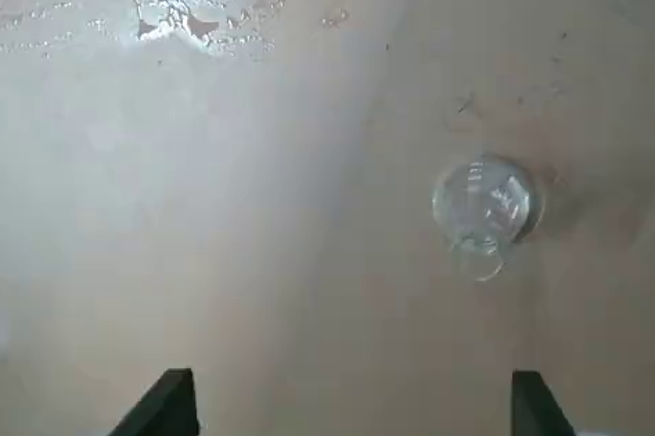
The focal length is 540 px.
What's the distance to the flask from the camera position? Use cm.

Approximately 48.7 centimetres

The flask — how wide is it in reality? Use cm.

Approximately 9.6 centimetres

